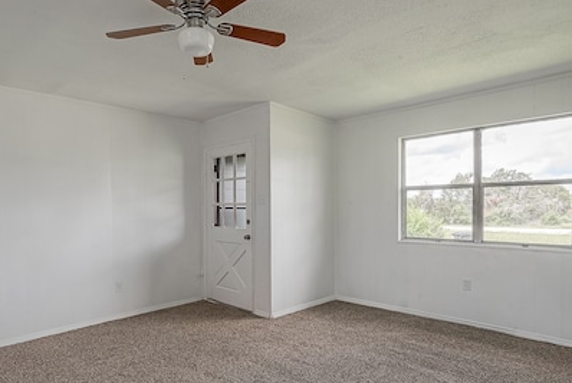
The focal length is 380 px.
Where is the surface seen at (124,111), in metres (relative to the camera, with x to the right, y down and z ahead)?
(-1.95, -0.95, 4.63)

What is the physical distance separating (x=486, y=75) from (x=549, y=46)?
636 mm

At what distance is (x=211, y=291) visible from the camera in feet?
17.1

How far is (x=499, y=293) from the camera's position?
4009 millimetres

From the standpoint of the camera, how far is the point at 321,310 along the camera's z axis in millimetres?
4776

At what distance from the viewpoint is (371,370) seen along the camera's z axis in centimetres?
303

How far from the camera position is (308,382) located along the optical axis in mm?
2818

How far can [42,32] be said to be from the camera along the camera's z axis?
103 inches

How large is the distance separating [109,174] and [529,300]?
15.4 feet

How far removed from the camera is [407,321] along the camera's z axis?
4309mm

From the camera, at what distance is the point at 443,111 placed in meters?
4.47

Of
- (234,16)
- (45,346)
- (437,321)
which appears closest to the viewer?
(234,16)

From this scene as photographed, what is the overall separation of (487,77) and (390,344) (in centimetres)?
267

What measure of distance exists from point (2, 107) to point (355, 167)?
4014 mm

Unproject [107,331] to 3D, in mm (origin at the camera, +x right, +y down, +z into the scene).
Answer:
(-1890, 1484, 3904)

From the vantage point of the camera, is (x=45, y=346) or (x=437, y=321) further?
(x=437, y=321)

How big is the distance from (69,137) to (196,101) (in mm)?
1424

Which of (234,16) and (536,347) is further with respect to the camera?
(536,347)

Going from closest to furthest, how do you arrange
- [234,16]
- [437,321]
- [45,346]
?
[234,16], [45,346], [437,321]

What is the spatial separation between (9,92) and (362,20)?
11.2ft

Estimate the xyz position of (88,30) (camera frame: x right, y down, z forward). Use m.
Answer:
(-1.34, -1.07, 2.62)

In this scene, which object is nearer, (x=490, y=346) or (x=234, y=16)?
(x=234, y=16)

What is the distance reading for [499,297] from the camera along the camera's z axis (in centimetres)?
401
